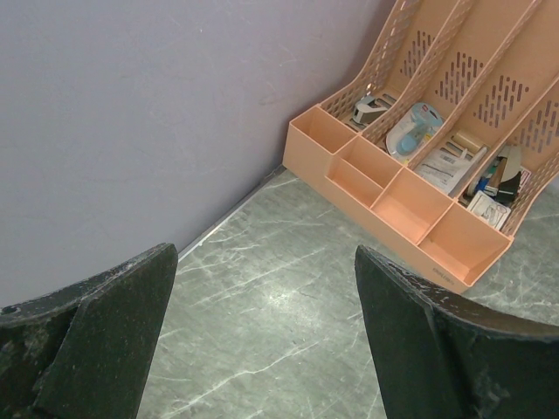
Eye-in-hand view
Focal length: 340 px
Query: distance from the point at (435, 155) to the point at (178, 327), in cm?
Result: 50.3 cm
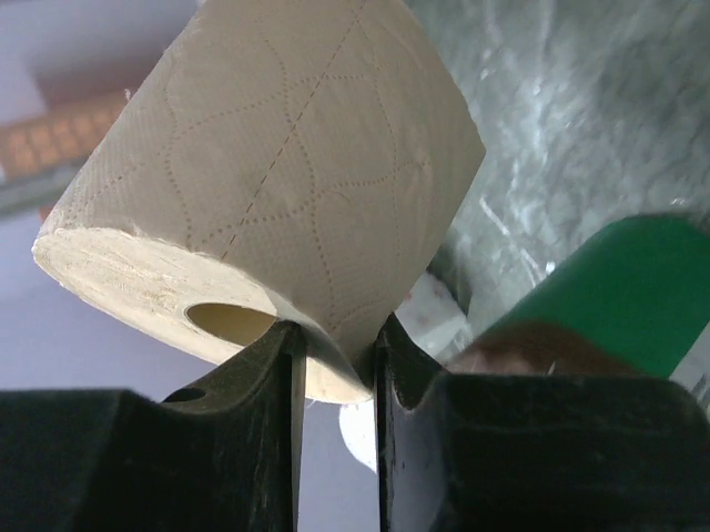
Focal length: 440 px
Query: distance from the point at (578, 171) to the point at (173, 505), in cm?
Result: 23.3 cm
